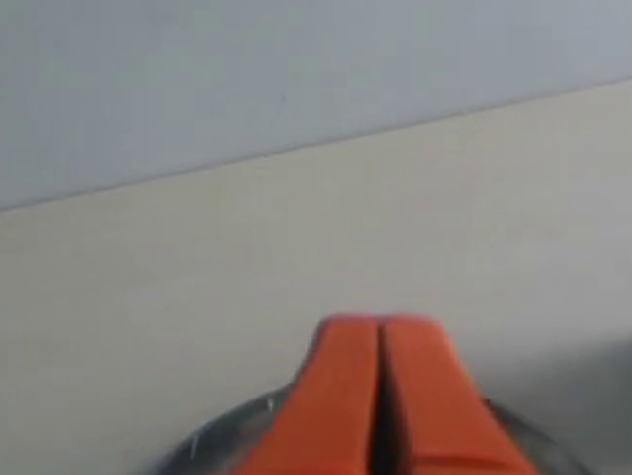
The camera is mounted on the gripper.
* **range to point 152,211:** 675 mm
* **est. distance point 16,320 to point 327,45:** 275 mm
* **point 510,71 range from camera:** 744 mm
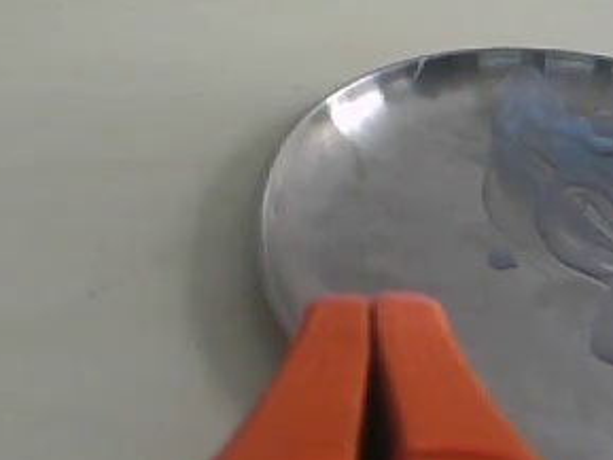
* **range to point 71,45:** 495 mm
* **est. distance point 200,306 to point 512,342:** 106 mm
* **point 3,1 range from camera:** 524 mm
